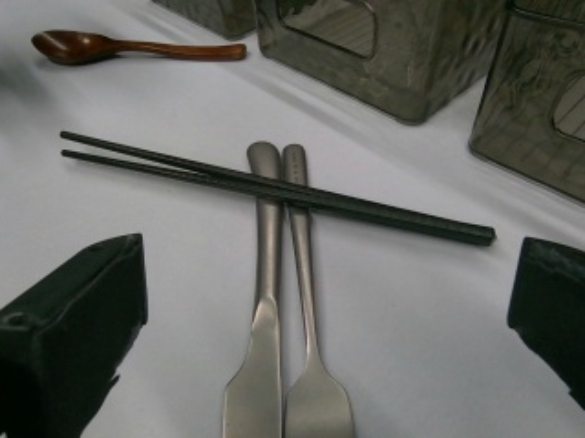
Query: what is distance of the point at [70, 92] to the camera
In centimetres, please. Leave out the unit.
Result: 30
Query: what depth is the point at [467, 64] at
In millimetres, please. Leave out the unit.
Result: 235
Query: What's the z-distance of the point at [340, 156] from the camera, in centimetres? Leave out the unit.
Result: 22
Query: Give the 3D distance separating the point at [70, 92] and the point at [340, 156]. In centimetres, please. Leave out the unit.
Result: 22
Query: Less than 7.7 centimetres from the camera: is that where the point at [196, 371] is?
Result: no
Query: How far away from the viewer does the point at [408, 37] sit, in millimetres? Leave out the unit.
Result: 202
